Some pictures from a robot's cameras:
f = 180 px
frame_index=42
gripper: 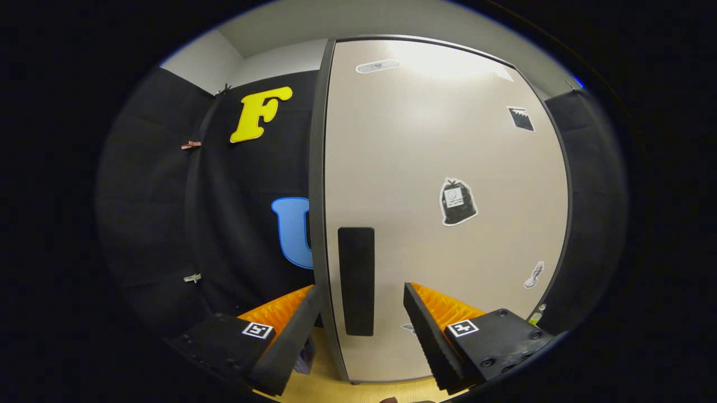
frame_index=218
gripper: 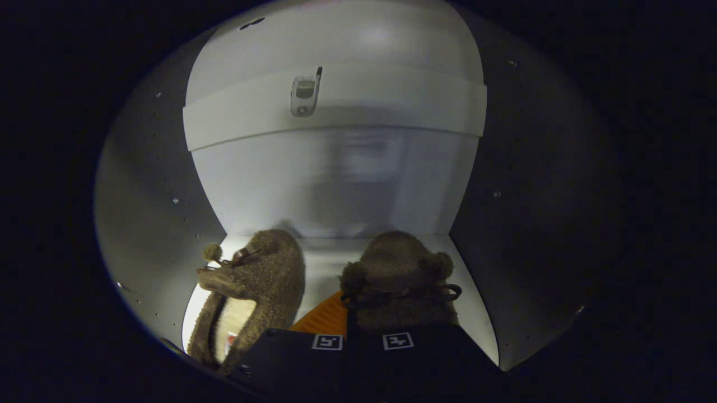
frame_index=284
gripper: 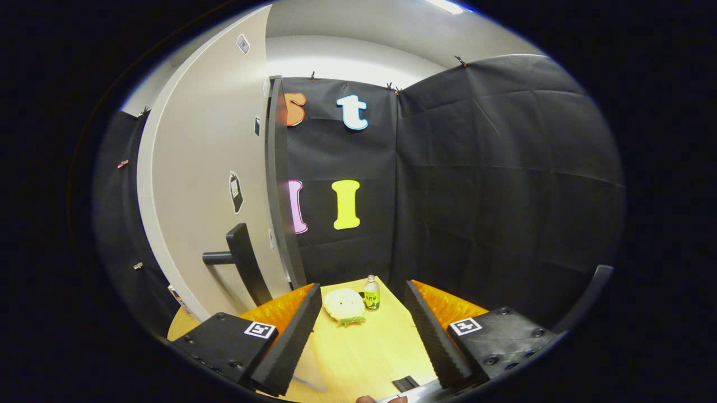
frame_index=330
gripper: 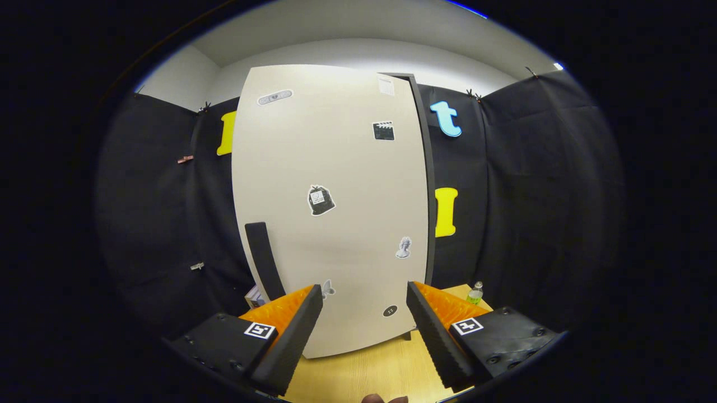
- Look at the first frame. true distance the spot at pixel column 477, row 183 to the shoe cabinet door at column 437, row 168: 2 in
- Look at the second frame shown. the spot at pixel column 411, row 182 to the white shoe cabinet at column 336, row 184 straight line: 3 in
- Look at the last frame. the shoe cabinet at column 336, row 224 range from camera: 12 in
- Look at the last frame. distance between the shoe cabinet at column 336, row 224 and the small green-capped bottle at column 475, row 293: 25 in
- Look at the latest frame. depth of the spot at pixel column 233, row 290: 30 in
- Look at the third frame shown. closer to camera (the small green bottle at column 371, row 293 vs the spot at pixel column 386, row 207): The small green bottle at column 371, row 293
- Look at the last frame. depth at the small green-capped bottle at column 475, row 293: 21 in
